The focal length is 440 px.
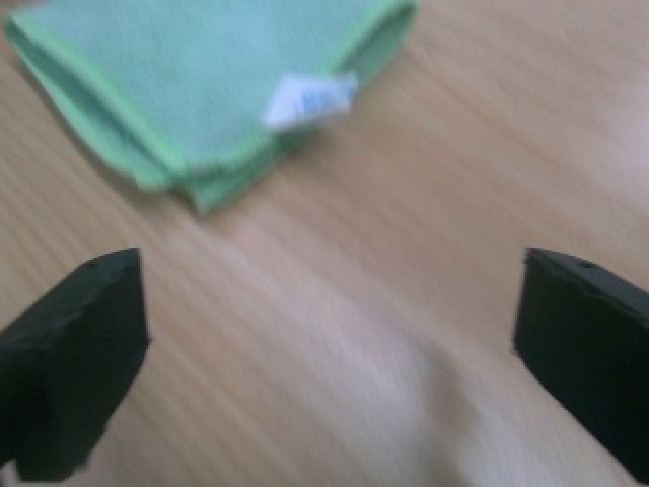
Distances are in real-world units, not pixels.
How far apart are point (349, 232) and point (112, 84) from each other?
0.363 ft

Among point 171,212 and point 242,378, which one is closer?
point 242,378

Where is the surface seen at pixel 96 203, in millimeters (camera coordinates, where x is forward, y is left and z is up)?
(153, 83, 14)

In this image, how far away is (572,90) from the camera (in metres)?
0.185

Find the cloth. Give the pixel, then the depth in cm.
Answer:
(207, 78), 17.8 cm

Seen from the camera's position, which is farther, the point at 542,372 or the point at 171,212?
the point at 171,212

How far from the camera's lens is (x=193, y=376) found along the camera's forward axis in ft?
0.411

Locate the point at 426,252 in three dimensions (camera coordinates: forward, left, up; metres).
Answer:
(0.147, -0.033, -0.003)

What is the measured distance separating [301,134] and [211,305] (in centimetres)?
7.4

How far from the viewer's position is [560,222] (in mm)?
155

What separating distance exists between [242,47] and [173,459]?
0.524 feet

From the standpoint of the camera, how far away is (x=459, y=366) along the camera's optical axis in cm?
13.0

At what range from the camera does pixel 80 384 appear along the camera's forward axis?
0.064 meters

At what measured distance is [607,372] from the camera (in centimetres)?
7.3

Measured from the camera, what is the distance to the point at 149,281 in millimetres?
139

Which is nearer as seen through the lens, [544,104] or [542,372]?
[542,372]

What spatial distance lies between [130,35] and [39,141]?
62mm

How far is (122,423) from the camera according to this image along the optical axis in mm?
118
